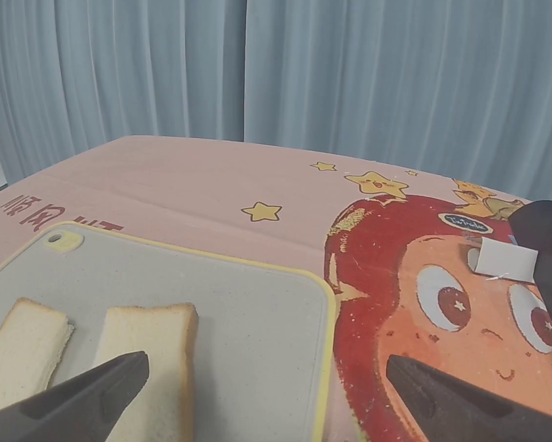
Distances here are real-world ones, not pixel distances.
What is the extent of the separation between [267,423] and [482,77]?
3.190 feet

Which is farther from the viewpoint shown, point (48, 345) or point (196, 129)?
point (196, 129)

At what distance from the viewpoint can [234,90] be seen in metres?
0.878

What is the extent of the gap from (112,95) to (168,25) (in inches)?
19.37

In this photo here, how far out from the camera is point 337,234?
208 mm

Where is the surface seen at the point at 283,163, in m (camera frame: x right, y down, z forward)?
(0.011, -0.080, 0.351)

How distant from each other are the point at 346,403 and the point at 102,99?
1562mm

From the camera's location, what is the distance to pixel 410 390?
0.073 meters

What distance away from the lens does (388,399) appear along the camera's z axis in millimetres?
95

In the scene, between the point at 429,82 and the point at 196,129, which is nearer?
the point at 429,82

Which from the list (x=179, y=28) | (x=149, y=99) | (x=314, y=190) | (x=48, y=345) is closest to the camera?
(x=48, y=345)

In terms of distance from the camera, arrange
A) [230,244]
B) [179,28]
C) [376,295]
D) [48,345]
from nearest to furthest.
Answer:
[48,345] < [376,295] < [230,244] < [179,28]

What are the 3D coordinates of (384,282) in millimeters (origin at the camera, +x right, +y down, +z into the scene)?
(73, 41, 160)

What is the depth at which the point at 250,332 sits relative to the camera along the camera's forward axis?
12.3 centimetres

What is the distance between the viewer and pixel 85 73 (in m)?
1.051

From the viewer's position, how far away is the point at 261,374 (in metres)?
0.103

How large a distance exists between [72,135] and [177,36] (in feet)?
3.391

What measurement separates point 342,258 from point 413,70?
2.604ft

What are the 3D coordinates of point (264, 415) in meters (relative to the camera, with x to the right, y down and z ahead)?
(-0.004, 0.079, 0.087)

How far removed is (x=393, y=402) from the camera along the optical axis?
9.3 cm

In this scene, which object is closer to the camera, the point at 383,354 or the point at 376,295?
the point at 383,354

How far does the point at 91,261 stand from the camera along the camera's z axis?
6.24 inches

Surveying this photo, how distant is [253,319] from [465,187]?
37.8 cm
